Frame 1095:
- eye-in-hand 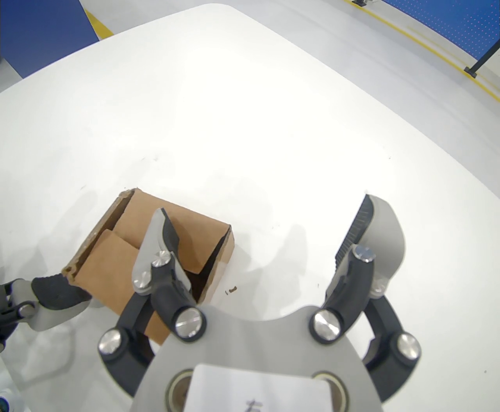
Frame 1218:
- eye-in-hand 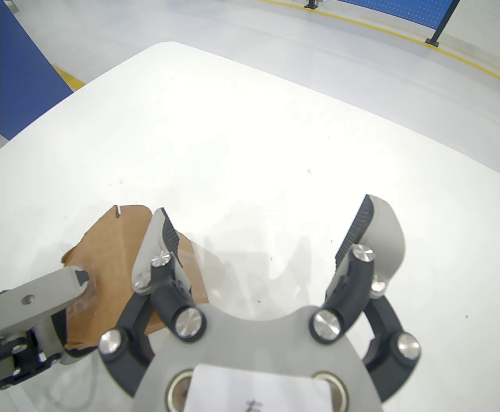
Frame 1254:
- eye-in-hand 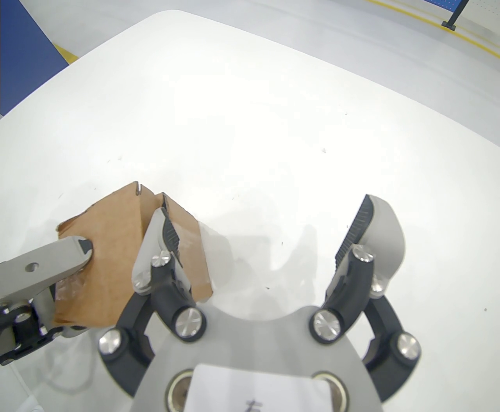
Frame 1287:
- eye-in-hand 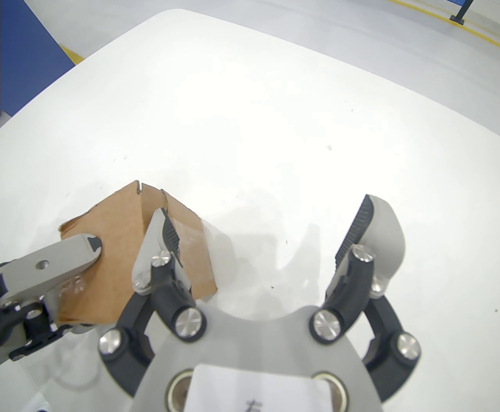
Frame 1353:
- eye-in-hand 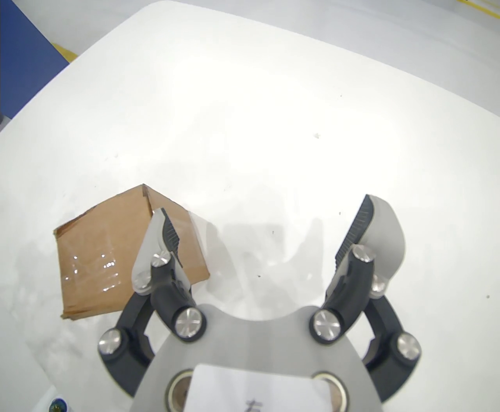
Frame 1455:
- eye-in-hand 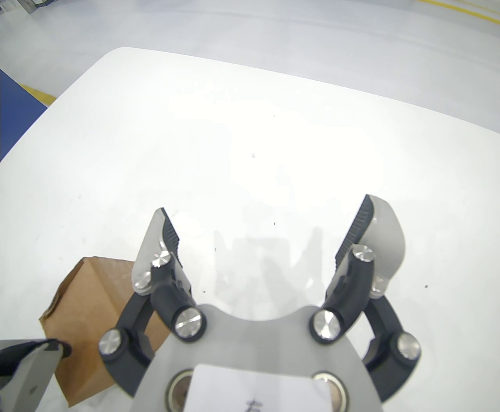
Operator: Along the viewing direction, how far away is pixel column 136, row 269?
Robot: about 8.1 cm
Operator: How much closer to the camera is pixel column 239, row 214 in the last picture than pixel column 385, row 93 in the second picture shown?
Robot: 120.2 cm
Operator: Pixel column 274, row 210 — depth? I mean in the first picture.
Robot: about 22.6 cm
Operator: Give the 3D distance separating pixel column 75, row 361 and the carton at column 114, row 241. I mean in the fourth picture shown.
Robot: about 16.7 cm
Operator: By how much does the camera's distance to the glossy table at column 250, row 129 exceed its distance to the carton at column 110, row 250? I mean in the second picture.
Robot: about 20.2 cm
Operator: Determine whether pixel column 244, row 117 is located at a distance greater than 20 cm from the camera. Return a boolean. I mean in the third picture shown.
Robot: true
